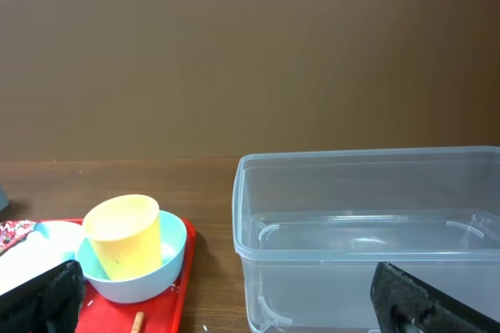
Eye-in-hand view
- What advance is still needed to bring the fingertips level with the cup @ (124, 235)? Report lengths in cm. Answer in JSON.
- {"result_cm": 17.2}
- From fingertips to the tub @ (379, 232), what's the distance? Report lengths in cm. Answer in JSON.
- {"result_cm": 36.0}
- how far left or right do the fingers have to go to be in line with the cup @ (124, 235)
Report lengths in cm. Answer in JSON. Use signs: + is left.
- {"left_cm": 10.4}
